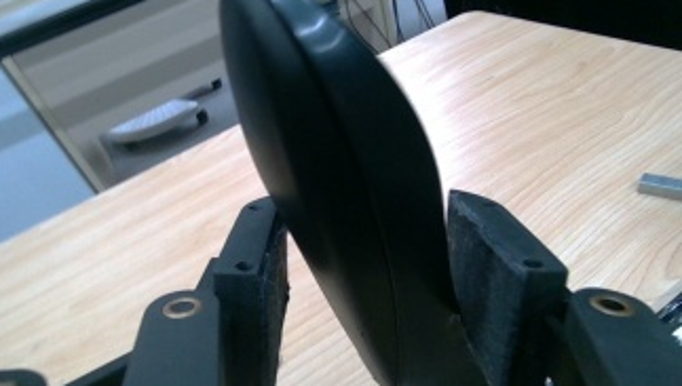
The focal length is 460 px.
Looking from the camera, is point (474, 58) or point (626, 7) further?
point (626, 7)

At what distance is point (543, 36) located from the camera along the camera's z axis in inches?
22.95

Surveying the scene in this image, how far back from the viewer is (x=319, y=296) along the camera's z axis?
0.347 m

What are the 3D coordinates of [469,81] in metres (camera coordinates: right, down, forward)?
(0.149, -0.130, 0.542)

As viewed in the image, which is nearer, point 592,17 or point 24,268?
point 24,268

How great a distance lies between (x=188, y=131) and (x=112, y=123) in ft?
1.733

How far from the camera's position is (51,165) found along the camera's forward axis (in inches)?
52.23

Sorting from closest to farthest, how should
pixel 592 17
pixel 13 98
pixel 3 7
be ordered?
pixel 3 7 → pixel 13 98 → pixel 592 17

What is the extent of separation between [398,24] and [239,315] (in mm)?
1857

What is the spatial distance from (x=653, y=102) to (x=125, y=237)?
0.527 meters

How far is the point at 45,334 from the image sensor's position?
38.3 centimetres

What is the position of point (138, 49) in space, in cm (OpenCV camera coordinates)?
(-61.3, -43.3, 136.2)

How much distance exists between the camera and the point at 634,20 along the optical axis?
1272mm

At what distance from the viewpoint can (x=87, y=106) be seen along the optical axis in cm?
135.7

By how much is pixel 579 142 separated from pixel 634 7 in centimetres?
110.8

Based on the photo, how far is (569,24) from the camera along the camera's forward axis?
1.458 metres

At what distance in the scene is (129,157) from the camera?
1912 mm

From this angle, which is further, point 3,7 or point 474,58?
point 3,7

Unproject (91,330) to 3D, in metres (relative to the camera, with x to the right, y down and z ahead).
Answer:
(-0.210, 0.116, 0.373)

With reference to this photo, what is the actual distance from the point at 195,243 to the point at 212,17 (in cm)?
119.9

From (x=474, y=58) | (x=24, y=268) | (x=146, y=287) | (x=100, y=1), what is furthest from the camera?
(x=100, y=1)

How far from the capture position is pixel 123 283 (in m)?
0.410

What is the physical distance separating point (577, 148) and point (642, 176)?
64 mm
